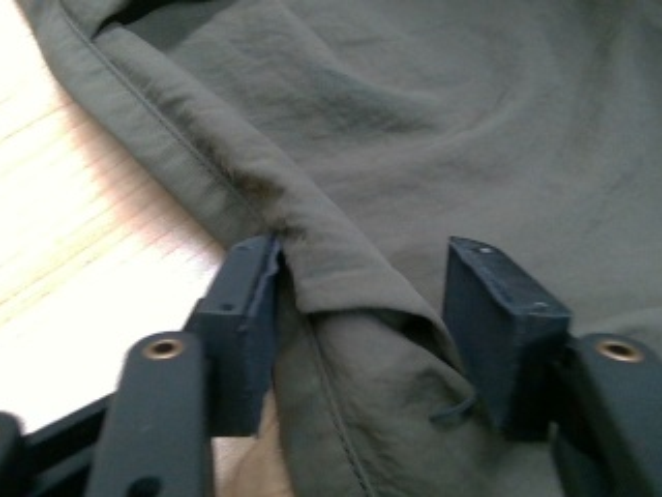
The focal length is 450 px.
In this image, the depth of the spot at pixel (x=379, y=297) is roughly 0.092m.
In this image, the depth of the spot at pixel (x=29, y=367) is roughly 0.104m.
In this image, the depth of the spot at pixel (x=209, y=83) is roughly 0.130m.
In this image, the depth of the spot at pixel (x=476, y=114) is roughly 0.148m.
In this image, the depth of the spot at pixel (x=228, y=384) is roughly 0.071m.
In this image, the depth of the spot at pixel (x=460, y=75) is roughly 0.157m.
